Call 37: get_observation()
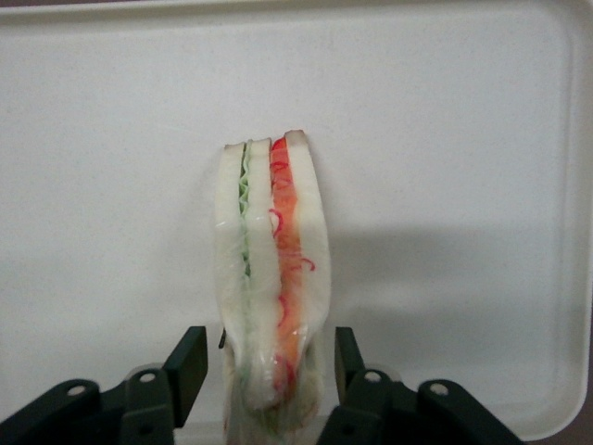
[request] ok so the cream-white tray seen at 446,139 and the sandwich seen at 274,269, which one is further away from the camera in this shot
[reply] the cream-white tray
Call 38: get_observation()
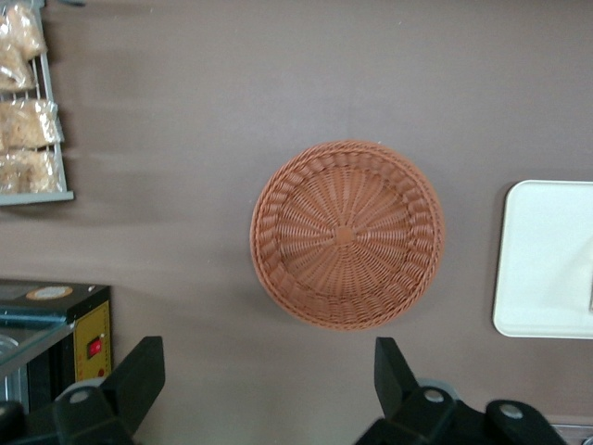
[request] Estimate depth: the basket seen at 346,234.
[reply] 58.3 centimetres
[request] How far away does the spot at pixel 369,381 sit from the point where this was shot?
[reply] 63.5 centimetres
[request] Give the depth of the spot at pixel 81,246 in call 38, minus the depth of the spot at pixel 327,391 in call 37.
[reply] 38.3 centimetres
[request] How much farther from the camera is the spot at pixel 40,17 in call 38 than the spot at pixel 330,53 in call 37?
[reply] 35.4 centimetres
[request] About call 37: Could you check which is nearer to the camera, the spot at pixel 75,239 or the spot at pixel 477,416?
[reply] the spot at pixel 477,416
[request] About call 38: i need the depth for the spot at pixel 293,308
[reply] 56.2 centimetres
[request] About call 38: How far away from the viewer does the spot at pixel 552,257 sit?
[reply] 59.3 centimetres
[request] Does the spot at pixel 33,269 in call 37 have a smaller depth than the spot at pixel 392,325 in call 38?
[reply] yes
